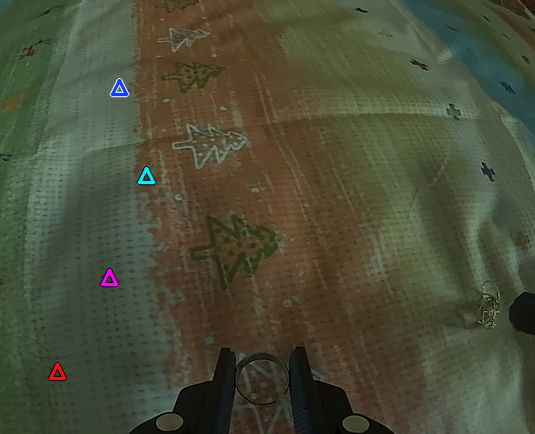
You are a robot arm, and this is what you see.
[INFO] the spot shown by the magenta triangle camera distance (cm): 14
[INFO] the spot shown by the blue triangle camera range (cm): 21
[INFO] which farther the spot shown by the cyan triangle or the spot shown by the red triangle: spot shown by the cyan triangle
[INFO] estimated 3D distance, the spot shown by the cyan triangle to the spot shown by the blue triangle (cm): 9
